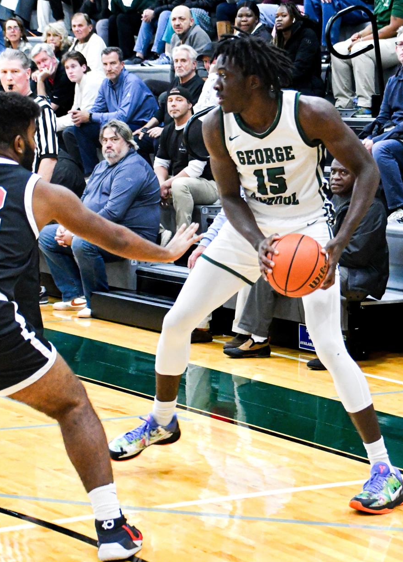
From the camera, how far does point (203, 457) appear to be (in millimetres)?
7035

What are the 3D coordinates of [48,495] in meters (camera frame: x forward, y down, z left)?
(6.10, 0.87, 0.62)

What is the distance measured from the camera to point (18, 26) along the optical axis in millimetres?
19429

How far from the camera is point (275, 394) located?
907cm

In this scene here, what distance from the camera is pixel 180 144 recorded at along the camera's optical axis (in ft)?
45.8

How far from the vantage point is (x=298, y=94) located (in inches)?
242

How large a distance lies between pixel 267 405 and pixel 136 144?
204 inches

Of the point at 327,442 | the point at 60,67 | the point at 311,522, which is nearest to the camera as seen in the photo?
the point at 311,522

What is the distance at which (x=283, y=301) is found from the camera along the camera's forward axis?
1085 centimetres

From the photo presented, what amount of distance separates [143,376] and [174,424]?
2.84 meters

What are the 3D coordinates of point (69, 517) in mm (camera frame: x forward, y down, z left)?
(5727, 900, 504)

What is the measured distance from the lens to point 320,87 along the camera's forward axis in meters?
14.7

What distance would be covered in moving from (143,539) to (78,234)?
3.68ft

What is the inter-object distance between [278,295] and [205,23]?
7.89 m

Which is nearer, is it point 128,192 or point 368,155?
point 368,155

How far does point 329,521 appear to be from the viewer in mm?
5742

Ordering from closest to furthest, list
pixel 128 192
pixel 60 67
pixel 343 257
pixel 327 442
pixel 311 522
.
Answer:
pixel 311 522 → pixel 327 442 → pixel 343 257 → pixel 128 192 → pixel 60 67

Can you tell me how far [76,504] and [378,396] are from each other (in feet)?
11.1

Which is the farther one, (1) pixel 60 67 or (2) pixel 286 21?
(1) pixel 60 67

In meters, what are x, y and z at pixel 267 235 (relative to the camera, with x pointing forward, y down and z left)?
(6.46, -0.19, -0.28)

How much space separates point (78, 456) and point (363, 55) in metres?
10.5

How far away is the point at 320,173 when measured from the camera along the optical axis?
634 cm

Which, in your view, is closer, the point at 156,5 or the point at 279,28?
the point at 279,28
